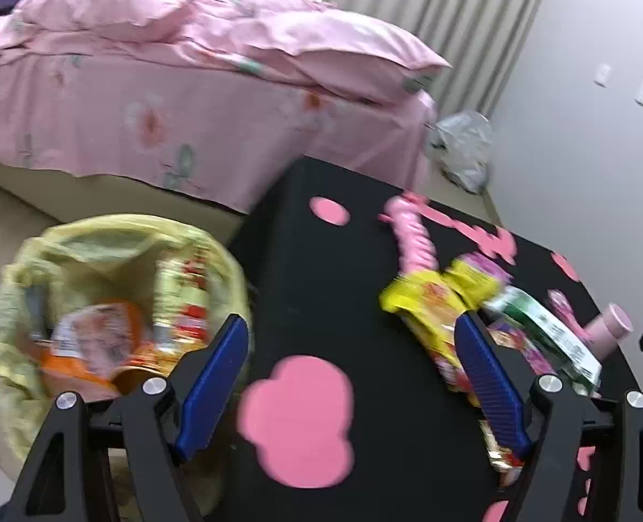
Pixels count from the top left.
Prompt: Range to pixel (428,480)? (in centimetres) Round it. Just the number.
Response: 17

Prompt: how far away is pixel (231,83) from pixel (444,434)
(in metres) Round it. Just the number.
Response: 0.54

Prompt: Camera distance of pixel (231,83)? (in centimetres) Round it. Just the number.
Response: 46

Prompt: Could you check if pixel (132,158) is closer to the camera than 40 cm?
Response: no

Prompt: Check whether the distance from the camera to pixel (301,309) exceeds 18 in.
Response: no

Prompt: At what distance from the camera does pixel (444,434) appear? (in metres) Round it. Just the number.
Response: 0.20

